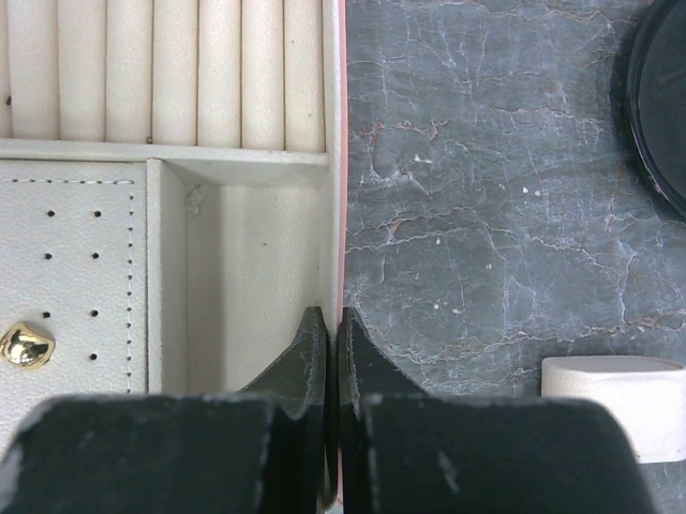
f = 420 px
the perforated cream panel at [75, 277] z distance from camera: 11.5 cm.
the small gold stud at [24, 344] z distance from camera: 11.1 cm.
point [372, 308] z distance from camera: 20.7 cm.
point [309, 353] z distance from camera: 10.0 cm.
